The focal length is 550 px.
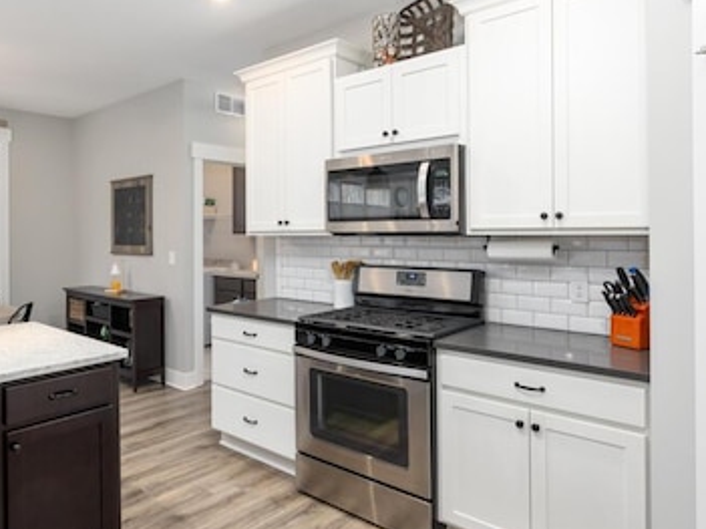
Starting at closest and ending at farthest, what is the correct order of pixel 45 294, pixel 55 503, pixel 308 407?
pixel 55 503 → pixel 308 407 → pixel 45 294

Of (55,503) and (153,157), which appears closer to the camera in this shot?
(55,503)

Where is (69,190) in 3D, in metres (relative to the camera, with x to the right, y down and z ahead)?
(-3.27, -0.86, 5.82)

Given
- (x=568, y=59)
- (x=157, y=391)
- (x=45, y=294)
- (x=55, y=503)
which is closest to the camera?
(x=55, y=503)

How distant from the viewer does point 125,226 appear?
5192mm

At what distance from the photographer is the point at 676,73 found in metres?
1.87

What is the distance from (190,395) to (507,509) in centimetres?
295

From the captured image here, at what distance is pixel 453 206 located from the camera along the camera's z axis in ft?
8.95

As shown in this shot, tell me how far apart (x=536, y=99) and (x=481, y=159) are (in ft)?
1.10

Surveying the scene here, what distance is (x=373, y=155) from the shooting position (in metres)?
2.99

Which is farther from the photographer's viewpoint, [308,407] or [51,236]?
[51,236]

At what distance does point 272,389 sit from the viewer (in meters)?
3.13

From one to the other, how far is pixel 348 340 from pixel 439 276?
2.18 feet

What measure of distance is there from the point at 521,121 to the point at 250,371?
1944mm

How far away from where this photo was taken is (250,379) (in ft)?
10.6

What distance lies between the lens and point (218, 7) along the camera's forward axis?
10.4 feet

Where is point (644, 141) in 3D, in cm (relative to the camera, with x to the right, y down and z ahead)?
(106, -47, 231)

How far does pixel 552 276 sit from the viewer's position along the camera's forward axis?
111 inches

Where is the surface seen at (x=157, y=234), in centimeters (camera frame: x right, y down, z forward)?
(-183, -28, 486)

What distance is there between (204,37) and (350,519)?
313cm

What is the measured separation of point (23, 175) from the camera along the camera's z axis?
5.37 metres

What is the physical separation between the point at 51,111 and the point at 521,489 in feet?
18.5
